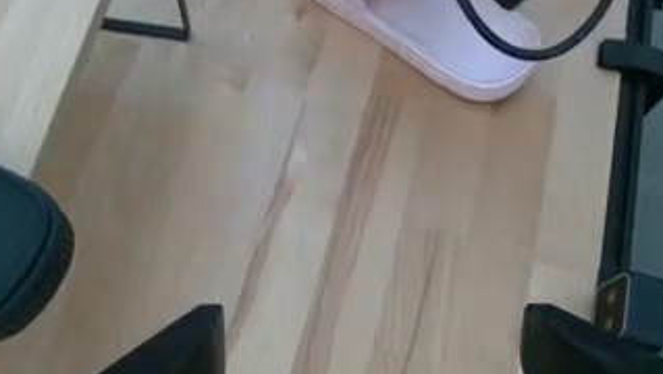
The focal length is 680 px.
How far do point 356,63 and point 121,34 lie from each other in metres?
0.191

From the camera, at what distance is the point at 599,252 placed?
0.472m

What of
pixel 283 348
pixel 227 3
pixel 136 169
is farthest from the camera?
pixel 227 3

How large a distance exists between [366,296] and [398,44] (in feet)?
0.666

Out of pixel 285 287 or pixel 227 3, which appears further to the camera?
pixel 227 3

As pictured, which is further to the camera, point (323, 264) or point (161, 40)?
point (161, 40)

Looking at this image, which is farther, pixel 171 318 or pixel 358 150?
pixel 358 150

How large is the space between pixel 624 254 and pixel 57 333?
1.282 feet

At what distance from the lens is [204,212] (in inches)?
18.76

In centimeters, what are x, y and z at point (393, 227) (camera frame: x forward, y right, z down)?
(47.6, 4.3, 2.9)

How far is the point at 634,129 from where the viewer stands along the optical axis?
518mm

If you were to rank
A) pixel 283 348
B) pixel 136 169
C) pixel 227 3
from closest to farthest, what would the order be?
pixel 283 348 → pixel 136 169 → pixel 227 3

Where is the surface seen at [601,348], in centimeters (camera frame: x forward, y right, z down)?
(8.6, 3.5, 2.1)

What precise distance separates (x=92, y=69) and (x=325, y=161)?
200mm

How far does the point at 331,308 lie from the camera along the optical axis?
0.449 metres

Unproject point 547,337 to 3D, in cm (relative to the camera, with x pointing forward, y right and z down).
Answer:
(9.6, 3.1, 2.2)

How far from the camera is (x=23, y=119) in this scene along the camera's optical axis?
0.335 metres

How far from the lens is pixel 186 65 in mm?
532

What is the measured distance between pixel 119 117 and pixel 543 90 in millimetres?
328

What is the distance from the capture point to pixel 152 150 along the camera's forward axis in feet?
1.632

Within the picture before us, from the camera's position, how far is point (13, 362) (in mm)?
426

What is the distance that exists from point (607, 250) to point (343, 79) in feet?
0.757

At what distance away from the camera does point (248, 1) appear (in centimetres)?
56.1
